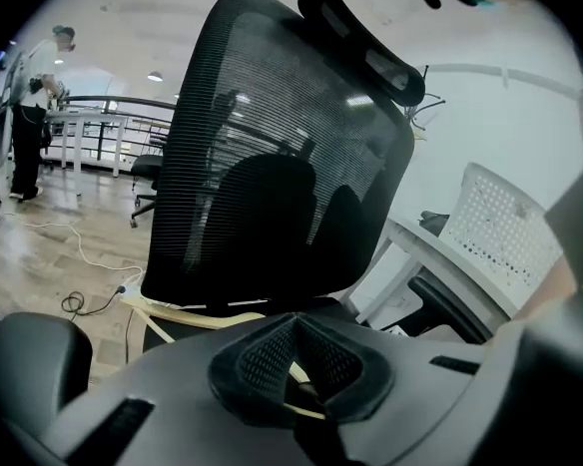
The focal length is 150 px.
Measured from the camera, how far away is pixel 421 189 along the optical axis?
0.728 meters

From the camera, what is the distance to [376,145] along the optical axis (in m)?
0.281

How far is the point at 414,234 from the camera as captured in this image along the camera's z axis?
21.01 inches

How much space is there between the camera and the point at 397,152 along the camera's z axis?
1.012ft

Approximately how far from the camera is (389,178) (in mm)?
336

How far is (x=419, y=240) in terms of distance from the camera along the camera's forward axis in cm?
51.9

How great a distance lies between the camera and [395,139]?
0.961 feet

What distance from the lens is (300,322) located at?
93mm

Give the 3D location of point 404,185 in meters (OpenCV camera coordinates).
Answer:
(0.738, -0.320, 0.828)

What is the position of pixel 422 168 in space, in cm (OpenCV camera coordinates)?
(82.4, -41.8, 73.1)

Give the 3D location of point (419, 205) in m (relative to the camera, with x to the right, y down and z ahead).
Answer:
(0.762, -0.172, 0.731)

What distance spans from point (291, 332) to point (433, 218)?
33.91 inches

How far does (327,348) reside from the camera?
6.9 cm

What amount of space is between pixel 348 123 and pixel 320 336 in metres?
0.325
